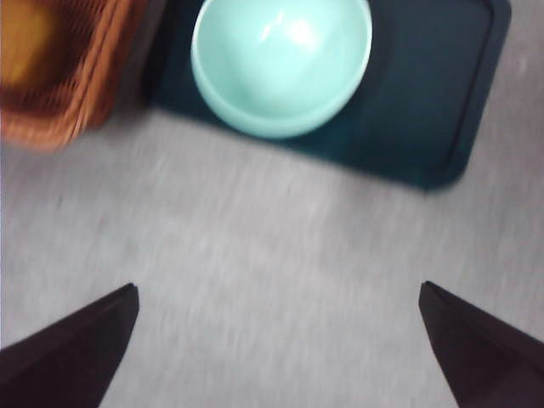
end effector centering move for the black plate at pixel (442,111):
Right by 4.8 in; up by 1.2 in.
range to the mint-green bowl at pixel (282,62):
12.1 in.
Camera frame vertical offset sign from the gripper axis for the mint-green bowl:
Up.
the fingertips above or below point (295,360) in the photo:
Above.
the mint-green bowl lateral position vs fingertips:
Right by 0.1 in.
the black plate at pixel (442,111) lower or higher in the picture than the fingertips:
Higher.
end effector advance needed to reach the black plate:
7.5 in.
